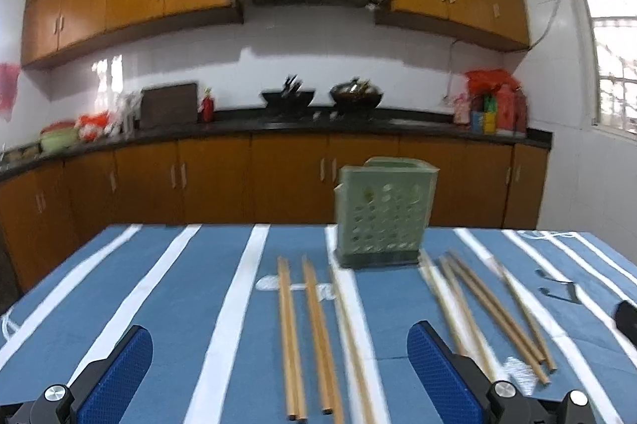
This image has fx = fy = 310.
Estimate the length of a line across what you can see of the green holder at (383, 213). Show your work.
True size ≈ 15.7 cm
Edge pixels: (385, 266), (387, 157)
Size in pixels = √((387 - 385)² + (266 - 157)²) = 109 px
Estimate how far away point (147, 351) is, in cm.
10.4
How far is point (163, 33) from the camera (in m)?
1.64
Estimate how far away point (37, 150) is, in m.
1.66
